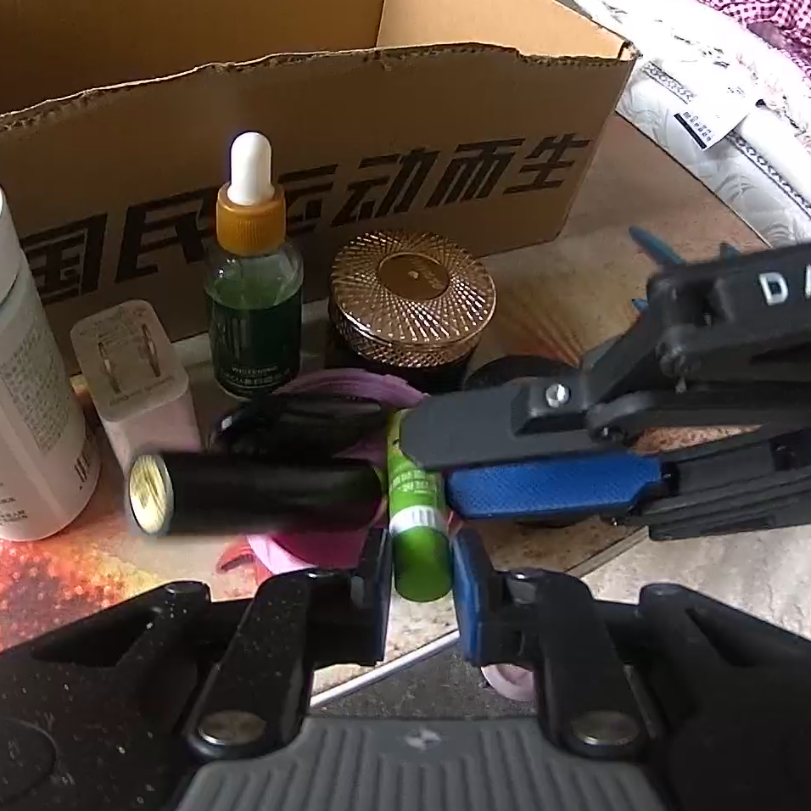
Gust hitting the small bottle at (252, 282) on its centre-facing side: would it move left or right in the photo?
Left
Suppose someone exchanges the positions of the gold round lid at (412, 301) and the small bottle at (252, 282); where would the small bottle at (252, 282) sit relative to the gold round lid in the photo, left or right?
Right
